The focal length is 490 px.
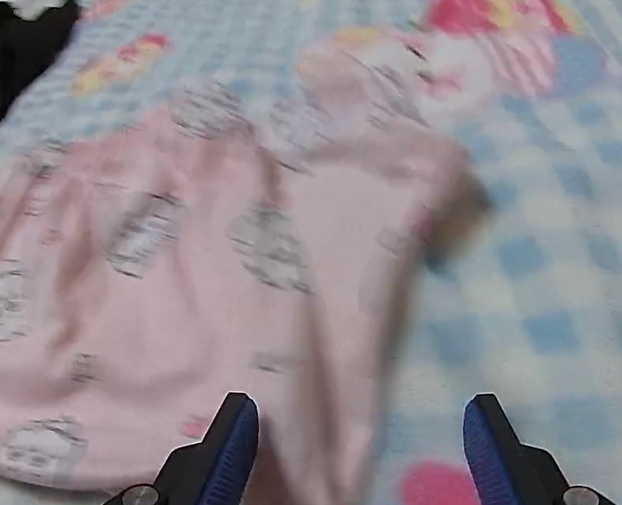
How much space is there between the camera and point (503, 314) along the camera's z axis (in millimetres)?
135

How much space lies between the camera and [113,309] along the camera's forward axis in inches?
7.06

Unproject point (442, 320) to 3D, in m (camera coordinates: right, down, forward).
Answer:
(0.039, 0.020, 0.140)

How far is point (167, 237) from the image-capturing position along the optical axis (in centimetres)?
19.9

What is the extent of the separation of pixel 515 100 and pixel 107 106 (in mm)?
280

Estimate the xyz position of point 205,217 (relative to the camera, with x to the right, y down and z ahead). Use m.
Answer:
(-0.043, -0.014, 0.195)

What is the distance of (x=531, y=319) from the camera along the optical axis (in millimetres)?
132

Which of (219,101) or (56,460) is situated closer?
(56,460)

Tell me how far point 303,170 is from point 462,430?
0.382 ft

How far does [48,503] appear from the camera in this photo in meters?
0.143

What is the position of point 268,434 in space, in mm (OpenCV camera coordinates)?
(-12, 49, 126)

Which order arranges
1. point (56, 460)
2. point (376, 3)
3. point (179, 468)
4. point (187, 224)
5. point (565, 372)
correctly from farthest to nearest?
1. point (376, 3)
2. point (187, 224)
3. point (56, 460)
4. point (565, 372)
5. point (179, 468)

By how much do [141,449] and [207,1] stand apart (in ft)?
1.624

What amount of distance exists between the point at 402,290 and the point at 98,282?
127 mm

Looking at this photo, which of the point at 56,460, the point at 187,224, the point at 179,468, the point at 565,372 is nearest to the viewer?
the point at 179,468

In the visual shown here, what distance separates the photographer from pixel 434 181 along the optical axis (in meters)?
0.156

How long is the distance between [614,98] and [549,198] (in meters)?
0.088

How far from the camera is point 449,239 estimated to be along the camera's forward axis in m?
0.157

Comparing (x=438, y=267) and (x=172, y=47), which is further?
(x=172, y=47)

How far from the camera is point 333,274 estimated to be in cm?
15.8

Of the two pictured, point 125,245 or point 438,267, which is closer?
point 438,267

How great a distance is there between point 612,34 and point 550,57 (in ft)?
0.297

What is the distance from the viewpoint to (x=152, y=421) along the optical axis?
0.146 metres
